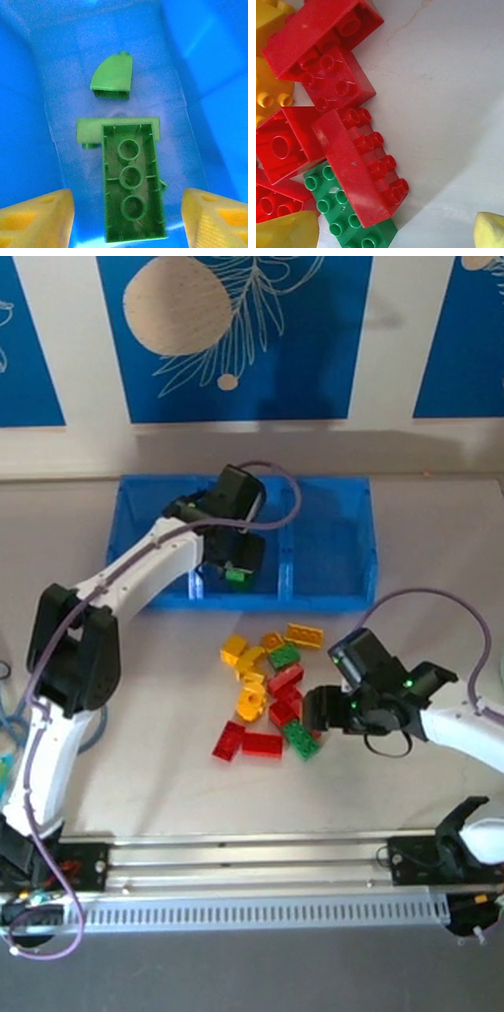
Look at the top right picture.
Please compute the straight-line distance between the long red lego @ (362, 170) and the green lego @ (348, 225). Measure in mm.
46 millimetres
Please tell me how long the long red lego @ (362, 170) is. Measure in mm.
62 millimetres
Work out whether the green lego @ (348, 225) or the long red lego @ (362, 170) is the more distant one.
the green lego
